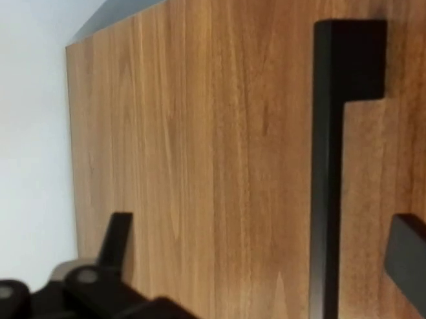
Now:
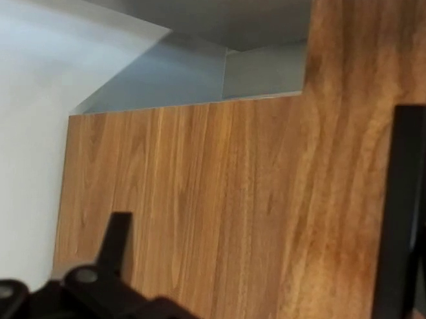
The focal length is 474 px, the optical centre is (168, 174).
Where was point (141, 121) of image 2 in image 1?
[123, 35]
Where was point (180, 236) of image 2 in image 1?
[175, 175]
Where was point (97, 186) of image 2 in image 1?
[97, 124]
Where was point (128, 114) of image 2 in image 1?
[111, 30]
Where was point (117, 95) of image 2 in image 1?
[121, 14]
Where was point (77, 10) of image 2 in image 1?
out of view
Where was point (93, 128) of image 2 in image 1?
[85, 56]
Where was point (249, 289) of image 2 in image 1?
[252, 240]
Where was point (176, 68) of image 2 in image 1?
out of view
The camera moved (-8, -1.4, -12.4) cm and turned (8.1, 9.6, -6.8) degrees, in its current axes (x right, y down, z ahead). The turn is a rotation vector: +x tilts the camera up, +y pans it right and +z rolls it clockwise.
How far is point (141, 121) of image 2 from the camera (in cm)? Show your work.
Match in image 1: (123, 35)
Lens distortion: small
Corrected for the turn = (123, 35) rotated by (-8.1, -9.6, 6.8) degrees = (57, 94)
Shift in x = 57 - 141 = -84 px
Pixels from centre = 57 - 168 = -111 px
Depth = (focal length × move right - pixels from centre × move ahead) / shift = (474 × (-8) - (-111) × (-12.4)) / (-84) = (-3792 - 1376.4) / (-84) = -5168.4 / (-84) = 61.5 cm
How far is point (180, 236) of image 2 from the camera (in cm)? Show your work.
Match in image 1: (175, 175)
Lens distortion: small
Corrected for the turn = (175, 175) rotated by (-8.1, -9.6, 6.8) degrees = (90, 239)
Shift in x = 90 - 180 = -90 px
Pixels from centre = 90 - 168 = -78 px
Depth = (focal length × move right - pixels from centre × move ahead) / shift = (474 × (-8) - (-78) × (-12.4)) / (-90) = (-3792 - 967.2) / (-90) = -4759.2 / (-90) = 52.9 cm
